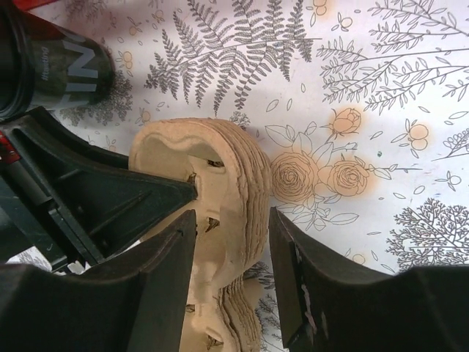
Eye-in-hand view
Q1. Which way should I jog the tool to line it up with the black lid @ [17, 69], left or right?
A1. Left.

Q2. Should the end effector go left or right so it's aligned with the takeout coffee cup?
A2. Left.

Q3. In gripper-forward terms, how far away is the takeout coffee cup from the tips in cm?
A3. 13.2 centimetres.

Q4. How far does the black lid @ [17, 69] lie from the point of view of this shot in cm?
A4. 20.6 centimetres.

